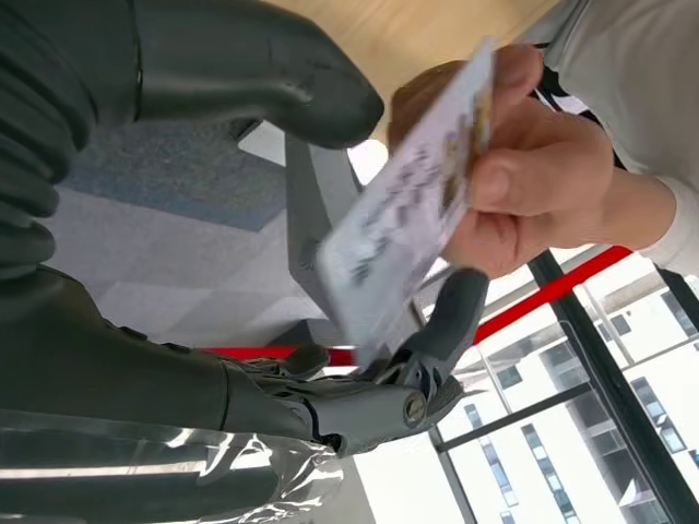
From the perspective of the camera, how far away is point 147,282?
7.065 ft

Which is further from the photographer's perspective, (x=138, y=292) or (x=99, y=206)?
(x=138, y=292)

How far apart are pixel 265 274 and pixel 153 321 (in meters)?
0.636

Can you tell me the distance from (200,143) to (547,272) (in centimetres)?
271.9

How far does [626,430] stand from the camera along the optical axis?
2755 mm

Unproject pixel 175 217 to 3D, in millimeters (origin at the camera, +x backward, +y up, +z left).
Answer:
(-1827, 168, 658)

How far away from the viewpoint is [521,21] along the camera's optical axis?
0.528 metres

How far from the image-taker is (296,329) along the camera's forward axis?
129.27 inches

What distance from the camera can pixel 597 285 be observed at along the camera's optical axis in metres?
3.335

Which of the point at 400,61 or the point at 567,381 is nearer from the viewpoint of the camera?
the point at 400,61

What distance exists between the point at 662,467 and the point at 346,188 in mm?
2562

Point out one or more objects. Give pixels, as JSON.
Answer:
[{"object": "white ID card", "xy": [405, 214]}]

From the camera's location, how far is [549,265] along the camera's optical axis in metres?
3.404

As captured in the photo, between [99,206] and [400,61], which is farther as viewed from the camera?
[99,206]

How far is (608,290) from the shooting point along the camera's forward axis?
3.275 metres

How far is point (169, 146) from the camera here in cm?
151.7

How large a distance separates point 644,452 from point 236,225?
2662 millimetres

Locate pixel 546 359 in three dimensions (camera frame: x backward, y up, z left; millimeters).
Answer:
(-3365, -719, -1450)
